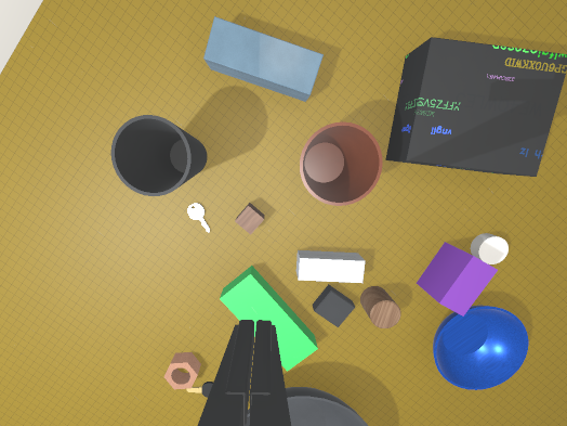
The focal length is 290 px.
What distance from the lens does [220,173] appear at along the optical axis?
34.1 centimetres

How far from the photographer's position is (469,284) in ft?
1.077

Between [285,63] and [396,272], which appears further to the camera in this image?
[396,272]

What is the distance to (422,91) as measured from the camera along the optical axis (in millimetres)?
283

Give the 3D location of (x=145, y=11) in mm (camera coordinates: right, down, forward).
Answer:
(-152, -221, 302)

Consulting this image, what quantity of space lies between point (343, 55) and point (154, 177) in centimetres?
24.5

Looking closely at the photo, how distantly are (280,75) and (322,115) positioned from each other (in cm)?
7.3

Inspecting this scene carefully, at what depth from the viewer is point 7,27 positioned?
13.72 inches

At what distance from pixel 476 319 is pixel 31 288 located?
0.582 meters

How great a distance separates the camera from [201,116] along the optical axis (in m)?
0.327

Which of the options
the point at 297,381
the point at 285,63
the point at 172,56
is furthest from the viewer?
the point at 297,381

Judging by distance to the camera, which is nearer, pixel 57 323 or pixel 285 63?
pixel 285 63

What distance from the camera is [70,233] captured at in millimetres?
346

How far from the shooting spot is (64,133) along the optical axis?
0.323m

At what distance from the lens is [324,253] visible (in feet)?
1.179

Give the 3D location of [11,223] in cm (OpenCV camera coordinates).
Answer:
(-34.2, 1.3, 34.0)

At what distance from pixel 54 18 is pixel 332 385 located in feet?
1.852
